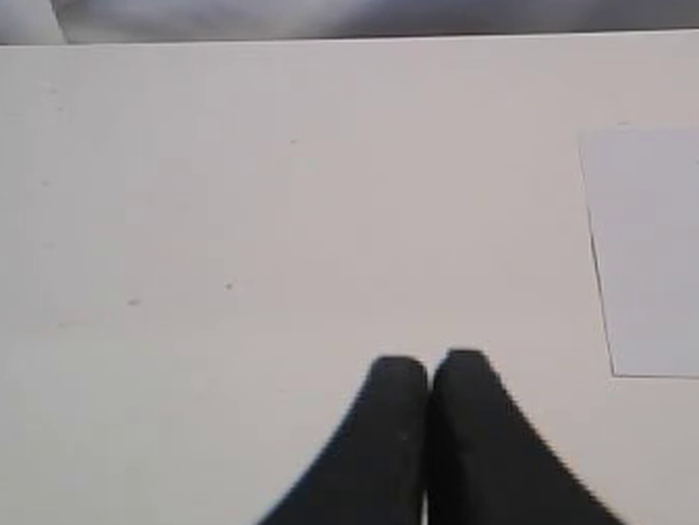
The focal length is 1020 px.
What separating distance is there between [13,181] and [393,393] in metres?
0.548

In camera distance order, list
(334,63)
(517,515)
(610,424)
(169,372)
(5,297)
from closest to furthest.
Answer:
(517,515)
(610,424)
(169,372)
(5,297)
(334,63)

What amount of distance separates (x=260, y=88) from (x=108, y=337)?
260mm

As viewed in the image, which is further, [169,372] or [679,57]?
[679,57]

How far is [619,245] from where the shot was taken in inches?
19.66

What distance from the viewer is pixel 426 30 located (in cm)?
93.8

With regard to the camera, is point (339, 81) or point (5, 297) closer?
point (5, 297)

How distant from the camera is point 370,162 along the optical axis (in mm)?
591

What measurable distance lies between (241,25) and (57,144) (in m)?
0.357

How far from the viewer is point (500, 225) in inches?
20.69

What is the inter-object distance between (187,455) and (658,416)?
0.615 ft

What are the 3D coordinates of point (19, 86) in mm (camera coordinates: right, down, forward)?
(-227, -123, 720)

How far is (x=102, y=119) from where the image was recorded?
2.188ft

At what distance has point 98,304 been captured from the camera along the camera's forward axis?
1.655 feet

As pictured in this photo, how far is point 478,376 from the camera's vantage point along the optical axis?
0.107m

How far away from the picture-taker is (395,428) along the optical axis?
0.096m

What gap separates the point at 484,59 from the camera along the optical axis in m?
0.694

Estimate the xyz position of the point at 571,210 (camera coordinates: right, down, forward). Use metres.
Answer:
(0.117, -0.027, 0.530)

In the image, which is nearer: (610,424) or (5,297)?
(610,424)

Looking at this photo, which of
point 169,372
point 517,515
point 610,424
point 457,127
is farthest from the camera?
point 457,127

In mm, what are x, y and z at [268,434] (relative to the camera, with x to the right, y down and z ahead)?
(-32, 69, 421)

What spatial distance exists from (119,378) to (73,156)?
0.712 feet

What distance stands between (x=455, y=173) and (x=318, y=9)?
0.420 metres
